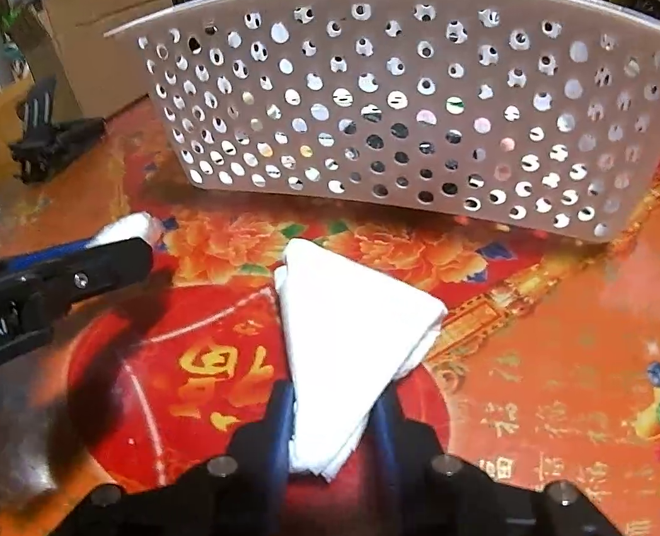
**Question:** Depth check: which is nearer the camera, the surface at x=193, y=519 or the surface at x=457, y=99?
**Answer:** surface at x=193, y=519

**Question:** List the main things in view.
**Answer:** Perforated basket, white cloth or tissue, black grippers, patterned tablecloth, cardboard box

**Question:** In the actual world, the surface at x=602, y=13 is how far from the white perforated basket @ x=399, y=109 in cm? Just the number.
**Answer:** 9.4

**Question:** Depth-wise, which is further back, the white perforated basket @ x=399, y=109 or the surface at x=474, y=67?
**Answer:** white perforated basket @ x=399, y=109

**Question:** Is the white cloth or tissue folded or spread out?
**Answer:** Folded up

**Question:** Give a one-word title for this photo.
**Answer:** Gripping

